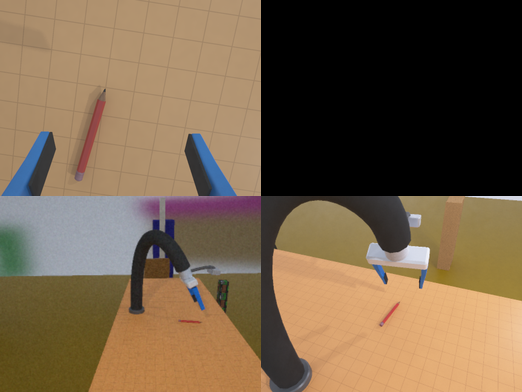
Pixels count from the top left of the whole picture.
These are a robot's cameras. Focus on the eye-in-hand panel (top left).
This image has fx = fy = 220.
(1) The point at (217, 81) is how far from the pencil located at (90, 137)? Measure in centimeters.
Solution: 16.0 cm
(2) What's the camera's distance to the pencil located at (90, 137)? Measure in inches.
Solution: 9.8 in
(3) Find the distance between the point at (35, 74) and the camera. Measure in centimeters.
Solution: 24.4 cm
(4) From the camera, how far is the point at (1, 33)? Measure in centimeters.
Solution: 23.5 cm
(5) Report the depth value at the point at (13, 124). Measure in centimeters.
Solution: 25.1 cm
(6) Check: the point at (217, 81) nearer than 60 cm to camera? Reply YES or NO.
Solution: YES
